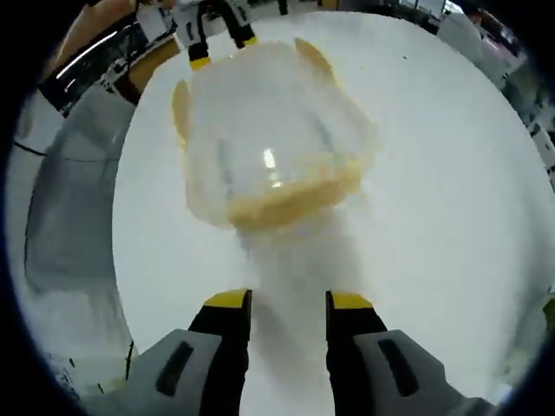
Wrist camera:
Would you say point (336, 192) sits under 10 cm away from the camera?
no
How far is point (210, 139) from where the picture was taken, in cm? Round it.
19 cm
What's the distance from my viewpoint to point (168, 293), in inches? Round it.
6 in
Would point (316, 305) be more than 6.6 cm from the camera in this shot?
yes
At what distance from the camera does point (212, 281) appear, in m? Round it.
0.15 m
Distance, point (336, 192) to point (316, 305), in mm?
94 mm
